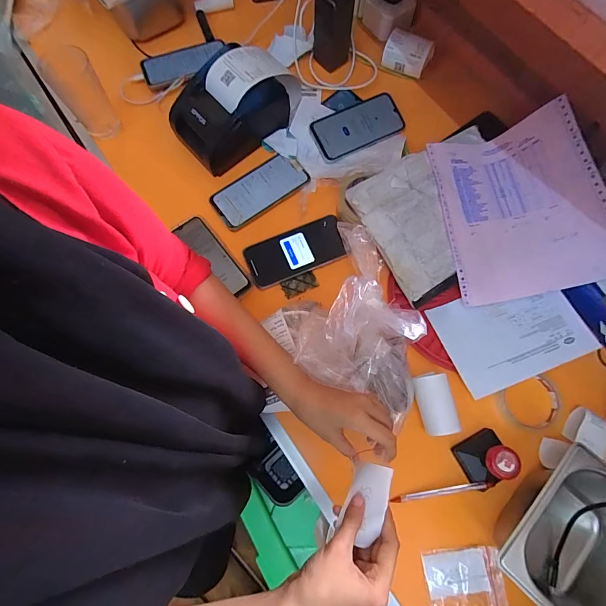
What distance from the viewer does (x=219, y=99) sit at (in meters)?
0.59

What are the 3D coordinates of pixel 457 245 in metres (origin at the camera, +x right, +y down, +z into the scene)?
(0.247, -0.092, 0.576)

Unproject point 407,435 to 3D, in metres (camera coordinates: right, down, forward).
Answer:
(0.158, 0.199, 0.541)

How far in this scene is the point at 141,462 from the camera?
0.23 meters

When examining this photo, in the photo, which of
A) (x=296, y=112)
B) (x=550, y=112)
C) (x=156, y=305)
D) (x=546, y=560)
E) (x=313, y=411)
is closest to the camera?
(x=156, y=305)

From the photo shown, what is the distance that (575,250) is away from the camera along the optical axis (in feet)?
1.80

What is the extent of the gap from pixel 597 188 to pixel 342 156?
1.290 feet

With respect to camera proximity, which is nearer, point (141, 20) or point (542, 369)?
point (542, 369)

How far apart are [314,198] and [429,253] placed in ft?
0.71

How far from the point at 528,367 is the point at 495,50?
0.65 metres

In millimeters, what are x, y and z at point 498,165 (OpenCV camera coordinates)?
(334, -236, 616)

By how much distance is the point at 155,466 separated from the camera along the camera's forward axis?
239mm

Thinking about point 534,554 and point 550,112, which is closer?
point 534,554

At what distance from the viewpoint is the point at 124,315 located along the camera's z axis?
21.1 cm

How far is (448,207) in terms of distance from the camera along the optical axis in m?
0.58

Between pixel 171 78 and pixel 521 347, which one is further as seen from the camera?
pixel 171 78

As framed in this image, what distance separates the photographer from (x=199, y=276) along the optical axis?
419mm

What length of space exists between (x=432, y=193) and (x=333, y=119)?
0.758 ft

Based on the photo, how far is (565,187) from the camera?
21.86 inches

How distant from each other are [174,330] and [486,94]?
2.510 ft

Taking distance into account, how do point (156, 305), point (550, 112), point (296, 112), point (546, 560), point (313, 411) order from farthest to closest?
point (296, 112) > point (550, 112) > point (546, 560) > point (313, 411) > point (156, 305)

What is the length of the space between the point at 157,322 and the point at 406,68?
0.72 metres

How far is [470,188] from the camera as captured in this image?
0.60 metres
